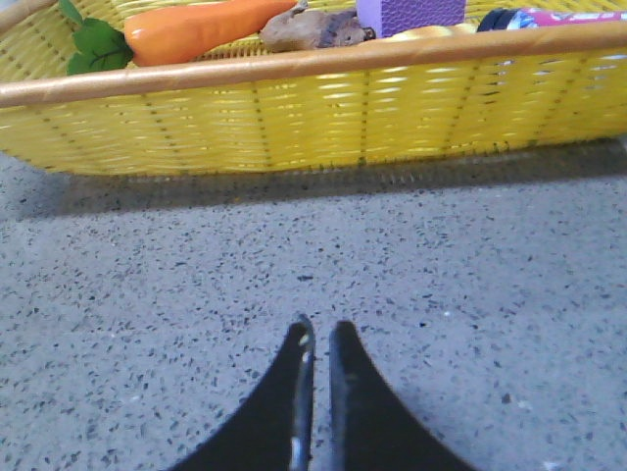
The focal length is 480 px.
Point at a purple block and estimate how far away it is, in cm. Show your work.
Pixel: (388, 17)
Edge pixels: (359, 18), (463, 18)
Size in pixels = 463 - 359 = 104 px
Physical size ≈ 7.4 cm
Distance from the camera = focal length * physical size / size in pixels = 480 * 7.4 / 104 = 34.2 cm
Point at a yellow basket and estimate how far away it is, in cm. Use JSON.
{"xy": [245, 110], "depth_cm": 20.2}
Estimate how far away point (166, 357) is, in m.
0.165
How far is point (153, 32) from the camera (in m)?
0.351
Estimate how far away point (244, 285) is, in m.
0.189
